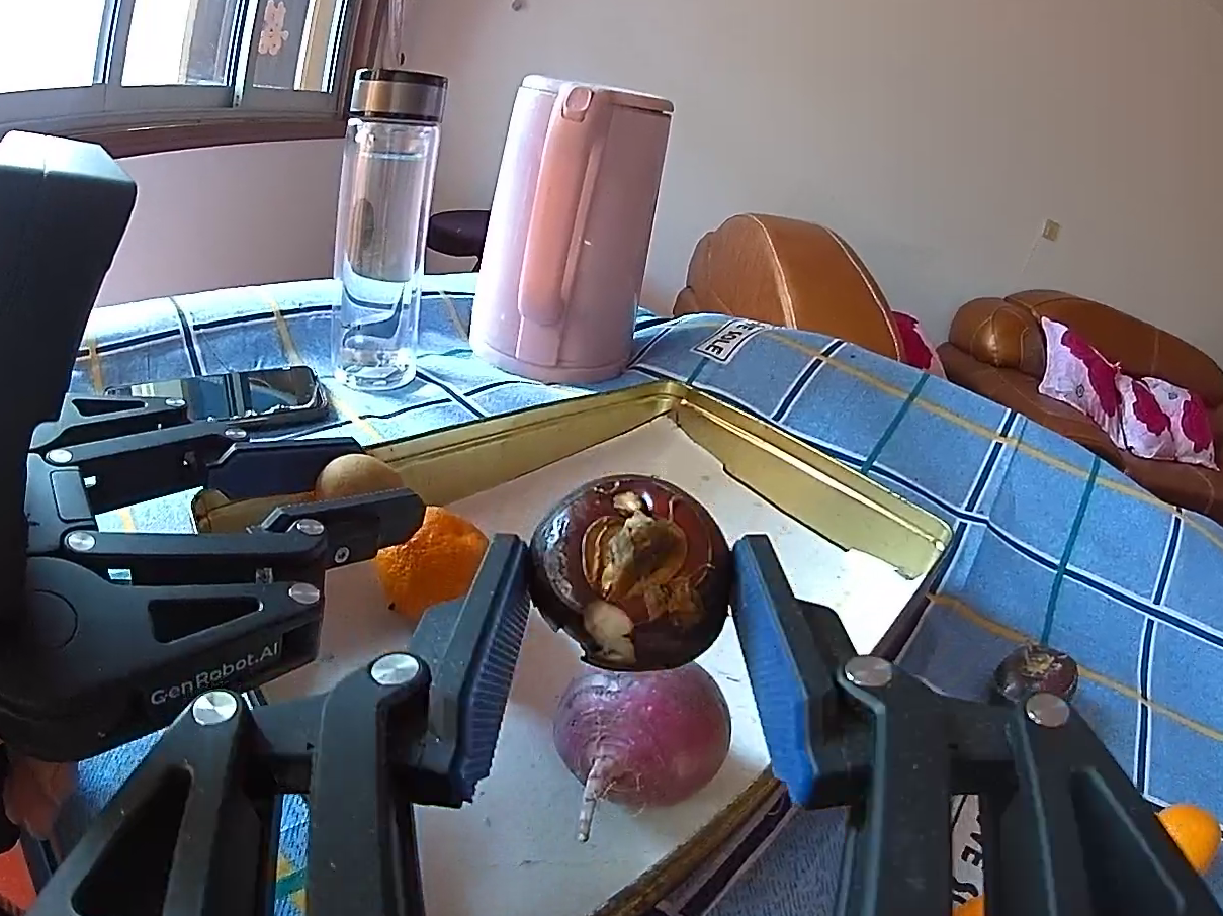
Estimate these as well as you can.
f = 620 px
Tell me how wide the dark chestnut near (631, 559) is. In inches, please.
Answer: 1.4 in
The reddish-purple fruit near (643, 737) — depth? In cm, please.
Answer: 14.6 cm
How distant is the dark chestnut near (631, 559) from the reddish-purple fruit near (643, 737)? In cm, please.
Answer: 7.4 cm
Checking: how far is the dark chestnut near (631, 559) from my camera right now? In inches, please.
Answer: 4.2 in
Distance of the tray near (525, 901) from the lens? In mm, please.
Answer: 125 mm
